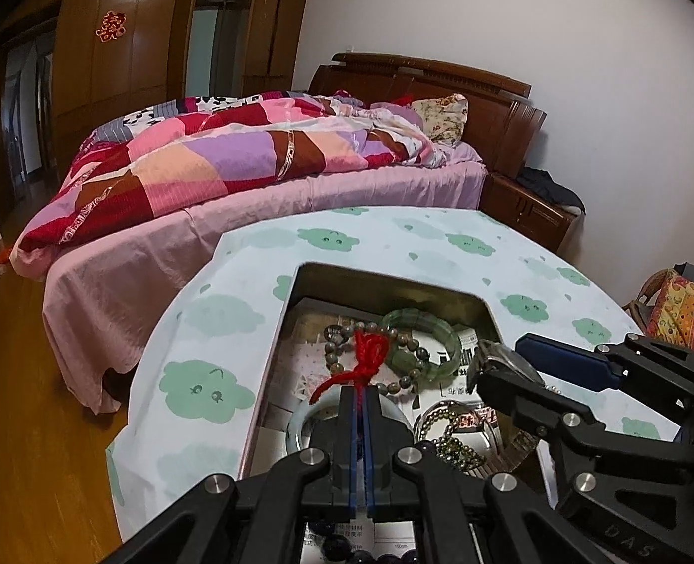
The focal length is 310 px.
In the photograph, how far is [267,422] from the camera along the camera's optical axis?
157mm

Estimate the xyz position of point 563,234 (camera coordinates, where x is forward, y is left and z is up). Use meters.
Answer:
(1.231, -1.062, 0.264)

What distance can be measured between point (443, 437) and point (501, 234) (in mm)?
350

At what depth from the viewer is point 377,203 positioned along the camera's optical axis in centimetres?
104.8

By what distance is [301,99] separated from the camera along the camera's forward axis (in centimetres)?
120.4

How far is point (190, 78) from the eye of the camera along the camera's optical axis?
105.95 inches

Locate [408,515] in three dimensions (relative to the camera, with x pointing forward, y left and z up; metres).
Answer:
(0.059, -0.015, -0.057)

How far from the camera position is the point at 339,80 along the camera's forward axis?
2.21 meters

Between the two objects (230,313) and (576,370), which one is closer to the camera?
(576,370)

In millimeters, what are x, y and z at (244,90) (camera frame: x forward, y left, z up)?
(2580, 1046, 1986)

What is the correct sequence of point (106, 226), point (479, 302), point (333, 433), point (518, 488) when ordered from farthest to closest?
1. point (106, 226)
2. point (479, 302)
3. point (333, 433)
4. point (518, 488)

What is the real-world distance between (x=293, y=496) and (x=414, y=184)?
120.4 cm

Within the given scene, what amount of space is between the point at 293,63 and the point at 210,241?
320.3 centimetres

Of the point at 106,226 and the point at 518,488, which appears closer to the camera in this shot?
the point at 518,488

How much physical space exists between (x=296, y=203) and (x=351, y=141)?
41.5 centimetres

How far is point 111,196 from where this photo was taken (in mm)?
547

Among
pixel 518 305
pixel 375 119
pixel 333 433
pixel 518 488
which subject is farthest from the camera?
pixel 375 119

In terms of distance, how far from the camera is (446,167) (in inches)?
52.66

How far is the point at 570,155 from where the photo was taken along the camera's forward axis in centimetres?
133.7

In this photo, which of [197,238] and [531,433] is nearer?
[531,433]

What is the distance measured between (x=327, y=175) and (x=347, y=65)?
198.6cm

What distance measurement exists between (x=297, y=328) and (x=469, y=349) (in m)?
0.13

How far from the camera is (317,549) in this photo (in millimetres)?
100
